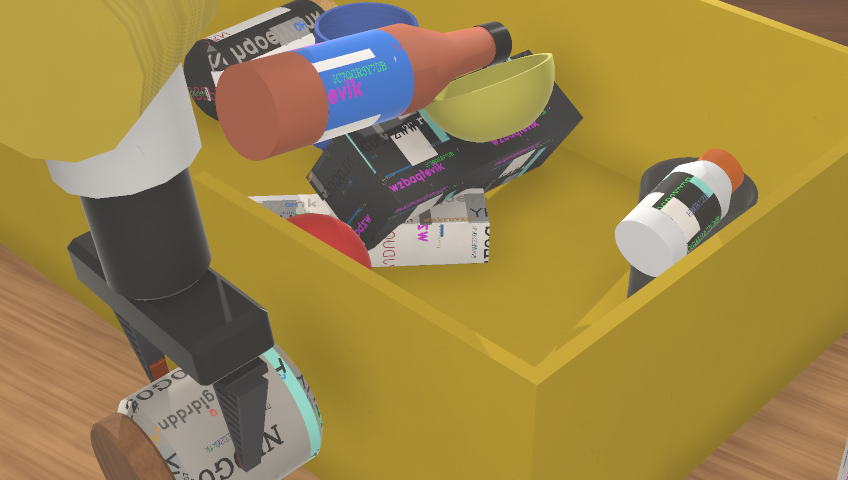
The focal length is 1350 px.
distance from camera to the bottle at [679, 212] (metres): 0.802
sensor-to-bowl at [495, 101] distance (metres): 0.892
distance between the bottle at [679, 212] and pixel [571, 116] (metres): 0.241
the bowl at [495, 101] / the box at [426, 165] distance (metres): 0.072
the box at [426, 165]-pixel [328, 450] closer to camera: pixel [328, 450]
